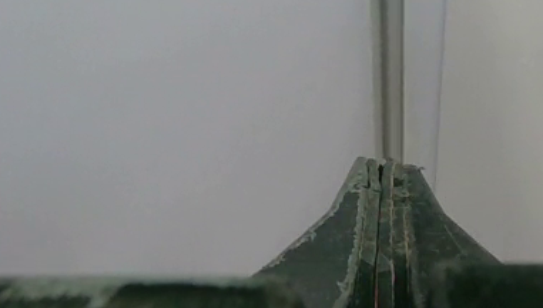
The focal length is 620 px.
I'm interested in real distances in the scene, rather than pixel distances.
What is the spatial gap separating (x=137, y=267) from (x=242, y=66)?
14.2 cm

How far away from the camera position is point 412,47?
0.661 meters

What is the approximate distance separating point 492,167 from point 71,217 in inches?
20.86

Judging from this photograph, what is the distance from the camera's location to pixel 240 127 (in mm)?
435

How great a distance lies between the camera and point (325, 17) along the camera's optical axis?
531 mm

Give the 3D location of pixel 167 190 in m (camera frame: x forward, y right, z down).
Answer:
(0.376, -0.057, 0.020)

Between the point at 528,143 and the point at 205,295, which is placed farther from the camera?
the point at 528,143

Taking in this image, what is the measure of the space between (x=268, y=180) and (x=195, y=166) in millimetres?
104

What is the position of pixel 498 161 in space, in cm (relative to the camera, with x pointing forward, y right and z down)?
(70.3, 26.8, 1.1)

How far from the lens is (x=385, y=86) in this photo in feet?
2.238

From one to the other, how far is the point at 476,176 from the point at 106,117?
524 millimetres

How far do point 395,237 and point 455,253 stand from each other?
0.035ft

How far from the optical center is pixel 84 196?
0.322 m

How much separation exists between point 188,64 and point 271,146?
0.131m

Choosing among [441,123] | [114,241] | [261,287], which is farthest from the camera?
[441,123]

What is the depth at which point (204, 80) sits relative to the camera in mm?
388

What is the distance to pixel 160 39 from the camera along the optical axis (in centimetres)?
34.6

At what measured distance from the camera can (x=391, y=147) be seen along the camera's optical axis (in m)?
0.739

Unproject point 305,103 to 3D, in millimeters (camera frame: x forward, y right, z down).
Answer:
(527, 30, -43)

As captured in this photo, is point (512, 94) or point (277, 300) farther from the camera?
point (512, 94)

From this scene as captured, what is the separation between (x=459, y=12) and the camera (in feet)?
1.994

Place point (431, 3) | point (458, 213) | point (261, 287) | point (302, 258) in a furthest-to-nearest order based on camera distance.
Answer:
point (458, 213) > point (431, 3) > point (302, 258) > point (261, 287)

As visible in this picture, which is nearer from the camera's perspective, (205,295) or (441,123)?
(205,295)
